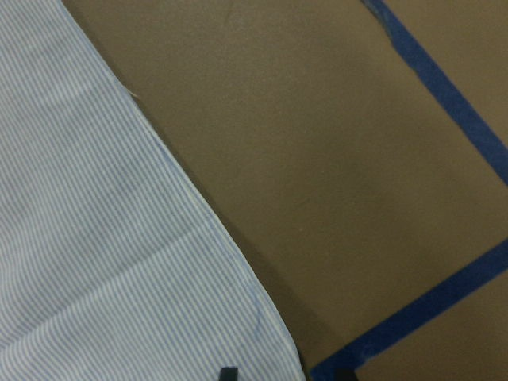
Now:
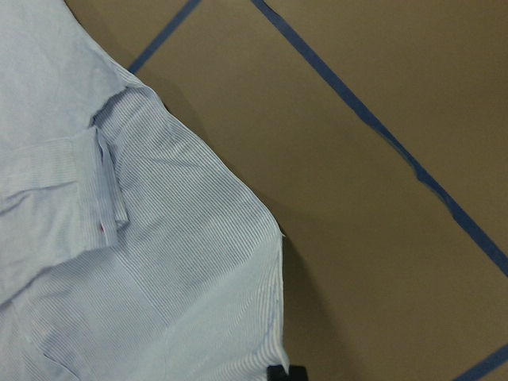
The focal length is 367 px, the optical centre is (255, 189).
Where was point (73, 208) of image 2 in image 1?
out of view
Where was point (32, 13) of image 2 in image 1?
out of view
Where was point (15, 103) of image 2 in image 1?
out of view
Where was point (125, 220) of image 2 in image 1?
out of view
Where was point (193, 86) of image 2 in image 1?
out of view
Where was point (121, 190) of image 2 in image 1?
out of view
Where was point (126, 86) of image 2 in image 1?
out of view
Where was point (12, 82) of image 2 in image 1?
out of view
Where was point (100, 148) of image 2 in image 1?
out of view
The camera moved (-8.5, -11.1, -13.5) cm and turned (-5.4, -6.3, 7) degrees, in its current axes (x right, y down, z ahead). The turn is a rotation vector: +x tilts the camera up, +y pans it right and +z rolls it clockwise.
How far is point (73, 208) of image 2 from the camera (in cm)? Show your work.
Same point in image 1: out of view, so can't triangulate
Depth by eye ≈ 36.4 cm
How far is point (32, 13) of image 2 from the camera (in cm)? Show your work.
Same point in image 1: out of view, so can't triangulate
Depth by eye ≈ 39.0 cm
